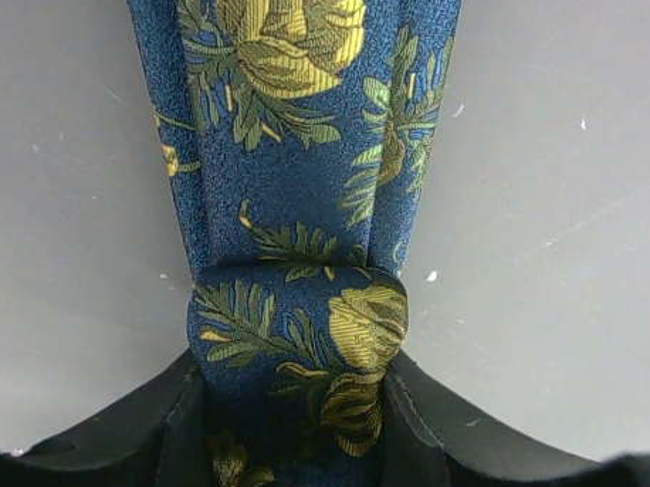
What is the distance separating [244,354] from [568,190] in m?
0.08

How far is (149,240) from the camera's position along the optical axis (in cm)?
12.4

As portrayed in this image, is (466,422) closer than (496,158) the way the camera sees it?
Yes

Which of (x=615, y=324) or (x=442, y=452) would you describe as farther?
(x=615, y=324)

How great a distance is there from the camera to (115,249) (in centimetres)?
12.5

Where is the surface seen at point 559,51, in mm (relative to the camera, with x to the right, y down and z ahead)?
(42, -35, 104)

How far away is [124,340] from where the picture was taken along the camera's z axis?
0.483ft

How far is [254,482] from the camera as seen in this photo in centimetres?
11.7

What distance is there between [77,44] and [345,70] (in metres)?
0.05

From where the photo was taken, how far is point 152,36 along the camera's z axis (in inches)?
3.41

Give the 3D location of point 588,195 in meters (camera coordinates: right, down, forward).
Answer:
(0.059, -0.011, 0.128)

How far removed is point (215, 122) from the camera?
93 mm

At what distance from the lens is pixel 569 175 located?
0.12 m

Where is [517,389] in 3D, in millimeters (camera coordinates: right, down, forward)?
(62, 47, 180)

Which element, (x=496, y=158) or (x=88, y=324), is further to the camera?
(x=88, y=324)

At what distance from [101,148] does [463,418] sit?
0.08 m

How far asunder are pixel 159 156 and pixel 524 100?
7.2cm

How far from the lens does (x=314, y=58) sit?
8.5 centimetres

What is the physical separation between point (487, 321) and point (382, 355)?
59mm

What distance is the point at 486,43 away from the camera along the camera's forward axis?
0.10 m

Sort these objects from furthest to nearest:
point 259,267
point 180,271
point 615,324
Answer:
point 615,324
point 180,271
point 259,267

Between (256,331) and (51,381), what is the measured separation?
89 mm

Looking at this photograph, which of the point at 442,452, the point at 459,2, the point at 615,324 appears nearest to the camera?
the point at 442,452
